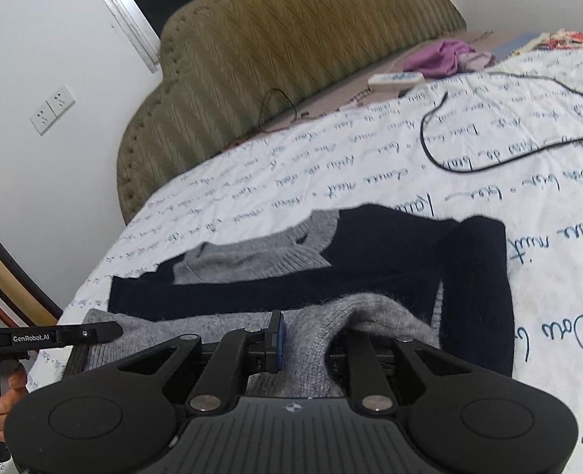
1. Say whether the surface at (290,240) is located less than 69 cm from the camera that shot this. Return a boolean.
true
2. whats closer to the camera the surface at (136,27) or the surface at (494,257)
The closer one is the surface at (494,257).
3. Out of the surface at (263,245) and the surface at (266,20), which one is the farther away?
The farther one is the surface at (266,20).
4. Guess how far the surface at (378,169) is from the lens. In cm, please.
It's roughly 31.5 cm from the lens.
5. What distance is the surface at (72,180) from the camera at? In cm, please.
That's 78.8 cm.
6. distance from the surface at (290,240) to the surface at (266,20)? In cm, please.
Roughly 98.1 cm in a straight line.
